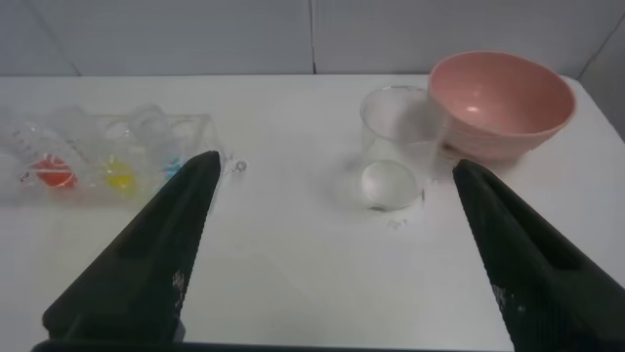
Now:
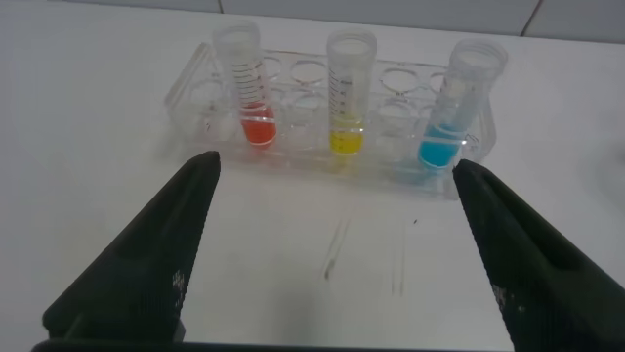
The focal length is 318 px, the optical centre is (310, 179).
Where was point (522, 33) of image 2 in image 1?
[313, 71]
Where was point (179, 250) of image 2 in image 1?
on the gripper
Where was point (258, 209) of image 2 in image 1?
[59, 236]
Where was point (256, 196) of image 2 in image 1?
[61, 226]
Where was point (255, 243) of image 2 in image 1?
[48, 263]
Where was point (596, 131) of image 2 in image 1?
[337, 147]
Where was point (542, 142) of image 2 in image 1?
[293, 160]
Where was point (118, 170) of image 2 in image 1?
out of view
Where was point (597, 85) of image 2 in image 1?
[353, 109]
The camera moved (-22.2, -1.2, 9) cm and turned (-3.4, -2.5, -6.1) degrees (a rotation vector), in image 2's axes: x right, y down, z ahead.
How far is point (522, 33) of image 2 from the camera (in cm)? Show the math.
Match in image 1: (313, 71)
Lens distortion: small
Corrected for the turn = (313, 71) rotated by (3.4, 2.5, 6.1) degrees = (340, 51)
Shift in x = 340 - 522 = -182 px
Pixels from centre = 340 - 310 = 30 px
Depth = (focal length × move right - pixels from centre × move ahead) / shift = (318 × (-22.2) - 30 × 9) / (-182) = (-7059.6 - 270) / (-182) = -7329.6 / (-182) = 40.3 cm
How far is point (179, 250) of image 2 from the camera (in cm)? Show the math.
Match in image 1: it moves with the camera, so can't triangulate
Depth by eye ≈ 8.8 cm
